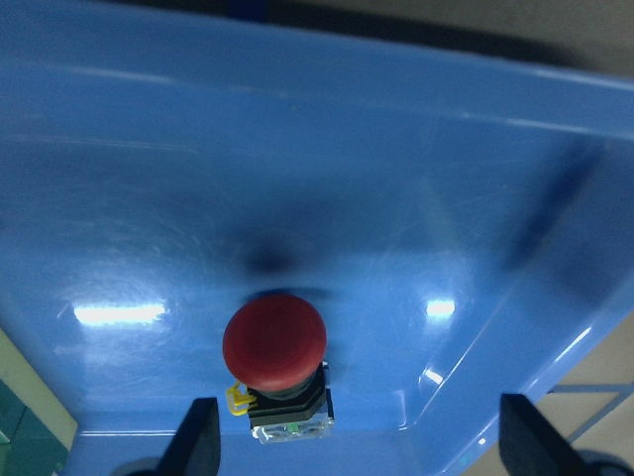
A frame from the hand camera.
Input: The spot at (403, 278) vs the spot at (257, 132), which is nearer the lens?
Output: the spot at (257, 132)
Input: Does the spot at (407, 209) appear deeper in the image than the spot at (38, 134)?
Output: yes
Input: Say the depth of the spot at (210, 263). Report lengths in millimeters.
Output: about 160mm
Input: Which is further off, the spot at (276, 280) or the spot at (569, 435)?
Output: the spot at (569, 435)
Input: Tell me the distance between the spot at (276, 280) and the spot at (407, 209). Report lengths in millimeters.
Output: about 55mm
